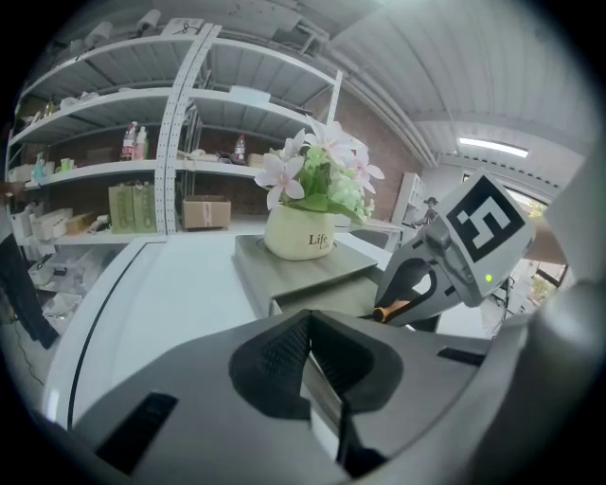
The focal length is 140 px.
Query: closer one? pixel (385, 236) / pixel (286, 228)
Result: Pixel (286, 228)
Query: which one is more distant pixel (222, 287) or pixel (329, 344)
Result: Pixel (222, 287)
Query: For my depth test, please say which of pixel (364, 282) and pixel (223, 286) is the farther object.
Result: Pixel (364, 282)
